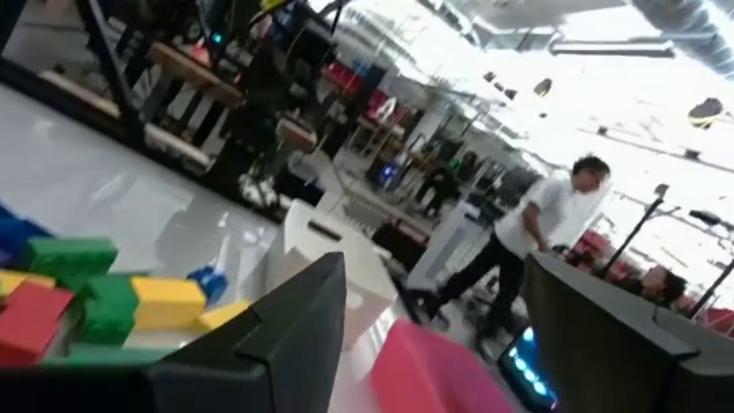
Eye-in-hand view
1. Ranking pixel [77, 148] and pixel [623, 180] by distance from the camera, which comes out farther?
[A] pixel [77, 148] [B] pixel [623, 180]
B
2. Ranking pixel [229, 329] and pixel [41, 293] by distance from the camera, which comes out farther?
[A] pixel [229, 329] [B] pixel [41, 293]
B
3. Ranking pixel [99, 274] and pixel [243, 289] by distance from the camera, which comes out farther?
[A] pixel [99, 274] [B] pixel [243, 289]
B
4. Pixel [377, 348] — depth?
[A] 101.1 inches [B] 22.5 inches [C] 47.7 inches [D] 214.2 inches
B
